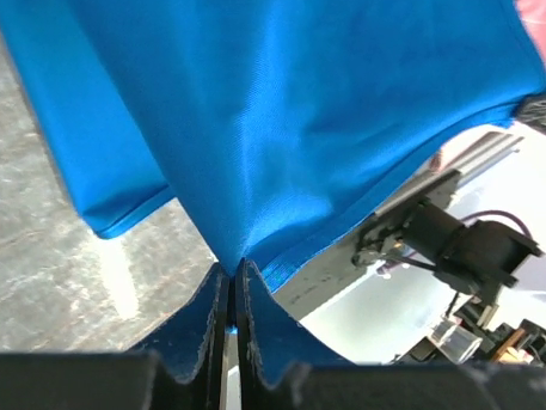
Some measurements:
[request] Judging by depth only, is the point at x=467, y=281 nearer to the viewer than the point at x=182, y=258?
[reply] nope
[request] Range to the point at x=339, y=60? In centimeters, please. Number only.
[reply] 22.6
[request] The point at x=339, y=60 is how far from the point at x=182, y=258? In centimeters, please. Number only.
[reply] 20.8
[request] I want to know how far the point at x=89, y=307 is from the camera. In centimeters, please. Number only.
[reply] 32.6
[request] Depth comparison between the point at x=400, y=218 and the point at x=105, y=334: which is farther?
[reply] point at x=400, y=218
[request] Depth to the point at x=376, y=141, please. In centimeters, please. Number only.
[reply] 21.6
